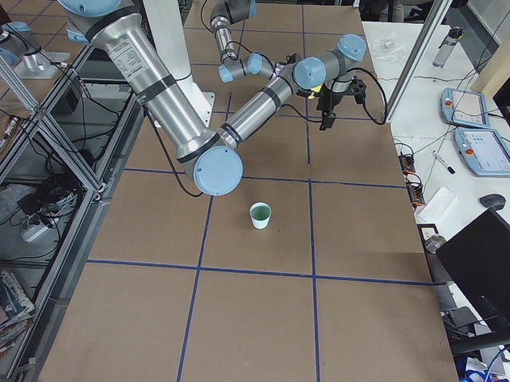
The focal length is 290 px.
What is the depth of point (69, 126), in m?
2.440
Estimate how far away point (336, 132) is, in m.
1.403
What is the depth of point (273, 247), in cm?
106.5
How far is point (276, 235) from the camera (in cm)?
109.3
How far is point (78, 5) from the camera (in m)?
0.502
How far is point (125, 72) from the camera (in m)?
0.595
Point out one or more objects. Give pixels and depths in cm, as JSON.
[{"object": "black monitor", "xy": [476, 256], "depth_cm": 82.6}, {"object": "stack of magazines", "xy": [17, 309], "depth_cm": 152.0}, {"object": "orange black power strip", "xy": [413, 184], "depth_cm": 131.0}, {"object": "clear water bottle", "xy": [456, 33], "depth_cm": 174.0}, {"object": "aluminium frame post", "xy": [437, 12], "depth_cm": 101.6}, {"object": "black computer mouse", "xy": [497, 201], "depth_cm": 127.6}]
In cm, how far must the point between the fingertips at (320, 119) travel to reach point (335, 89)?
18.8
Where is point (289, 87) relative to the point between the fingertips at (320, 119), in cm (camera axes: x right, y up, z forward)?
-13.5, 5.3, -19.3
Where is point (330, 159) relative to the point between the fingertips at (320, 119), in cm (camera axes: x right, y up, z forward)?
9.5, -12.3, 23.6
